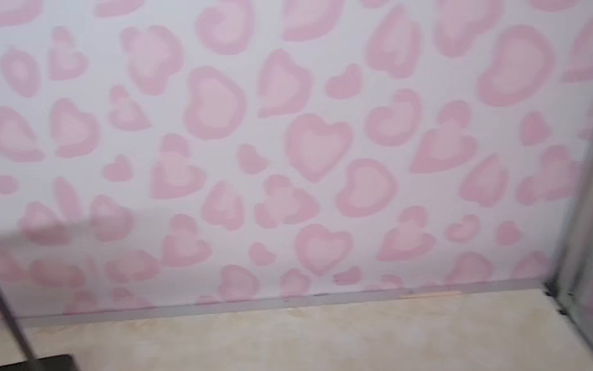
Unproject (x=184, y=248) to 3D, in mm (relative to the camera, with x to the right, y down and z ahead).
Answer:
(-146, 77, 534)

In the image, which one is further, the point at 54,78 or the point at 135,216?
the point at 135,216

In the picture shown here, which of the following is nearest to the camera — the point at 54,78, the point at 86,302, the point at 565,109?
the point at 54,78

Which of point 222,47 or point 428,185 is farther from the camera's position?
point 428,185

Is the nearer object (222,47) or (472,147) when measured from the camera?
(222,47)

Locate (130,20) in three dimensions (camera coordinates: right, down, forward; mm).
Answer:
(-163, -148, 419)

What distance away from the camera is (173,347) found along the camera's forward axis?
0.489m

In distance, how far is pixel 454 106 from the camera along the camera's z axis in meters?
0.479

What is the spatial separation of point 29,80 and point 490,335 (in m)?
0.560

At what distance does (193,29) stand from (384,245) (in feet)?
1.061

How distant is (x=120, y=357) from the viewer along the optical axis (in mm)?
476

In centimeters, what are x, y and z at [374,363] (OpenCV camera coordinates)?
(8.2, 18.2, 46.2)

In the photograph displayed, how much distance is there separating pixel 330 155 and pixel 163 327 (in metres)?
0.286

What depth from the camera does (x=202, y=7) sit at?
0.420 m

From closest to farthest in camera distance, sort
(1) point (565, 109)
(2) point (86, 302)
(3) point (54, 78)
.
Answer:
(3) point (54, 78) → (1) point (565, 109) → (2) point (86, 302)

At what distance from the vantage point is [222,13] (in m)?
0.423

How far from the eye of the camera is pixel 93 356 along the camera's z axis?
0.480m

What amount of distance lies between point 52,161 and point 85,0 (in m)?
0.171

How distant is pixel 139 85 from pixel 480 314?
1.480 ft

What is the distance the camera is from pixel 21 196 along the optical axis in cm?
48.6

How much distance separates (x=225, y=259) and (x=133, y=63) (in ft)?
0.804

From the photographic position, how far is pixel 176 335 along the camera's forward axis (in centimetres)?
50.5

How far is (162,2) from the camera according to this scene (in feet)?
1.362
